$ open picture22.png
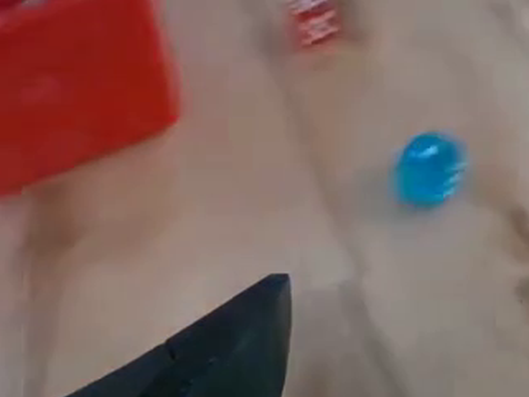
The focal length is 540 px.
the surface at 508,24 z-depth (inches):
7.0
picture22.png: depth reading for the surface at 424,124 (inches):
6.4
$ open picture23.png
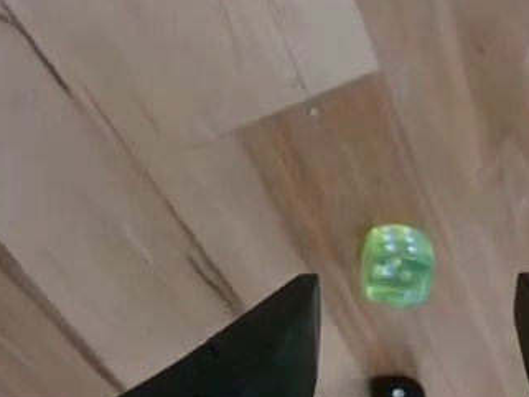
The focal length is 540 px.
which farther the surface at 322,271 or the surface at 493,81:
surface at 322,271
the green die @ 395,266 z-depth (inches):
4.5
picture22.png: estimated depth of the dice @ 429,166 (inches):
5.3
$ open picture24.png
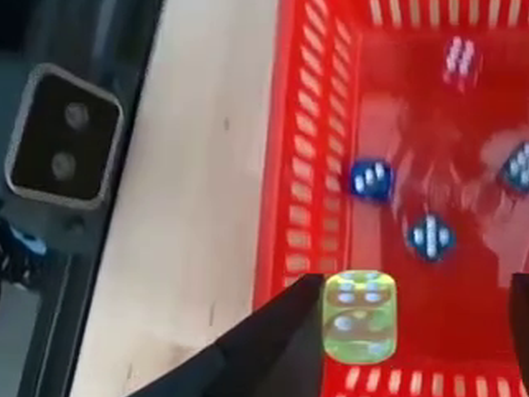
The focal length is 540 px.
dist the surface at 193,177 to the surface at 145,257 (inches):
1.5
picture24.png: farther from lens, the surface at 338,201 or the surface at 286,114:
surface at 338,201
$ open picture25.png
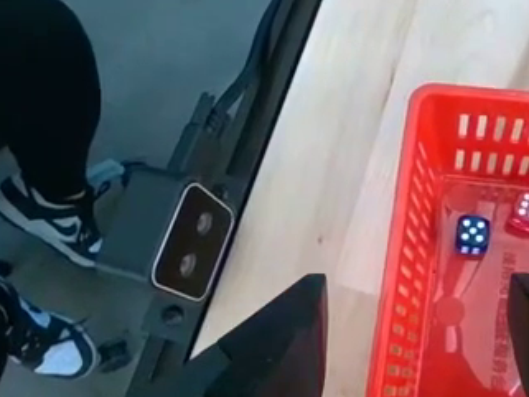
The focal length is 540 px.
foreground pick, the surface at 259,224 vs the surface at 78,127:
surface at 259,224
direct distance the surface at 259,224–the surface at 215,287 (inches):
1.4
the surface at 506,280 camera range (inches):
8.4
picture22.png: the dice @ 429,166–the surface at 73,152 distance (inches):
4.0
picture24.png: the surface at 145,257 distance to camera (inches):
8.9
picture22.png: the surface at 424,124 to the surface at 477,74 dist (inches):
1.1
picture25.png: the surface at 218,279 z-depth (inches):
10.1
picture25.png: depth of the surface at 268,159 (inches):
10.7
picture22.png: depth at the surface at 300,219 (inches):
6.0
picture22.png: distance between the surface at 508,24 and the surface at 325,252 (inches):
4.3
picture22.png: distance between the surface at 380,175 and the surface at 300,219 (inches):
1.1
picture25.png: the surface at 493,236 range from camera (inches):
8.7
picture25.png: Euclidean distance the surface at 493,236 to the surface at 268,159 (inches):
4.5
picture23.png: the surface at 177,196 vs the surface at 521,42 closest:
surface at 521,42
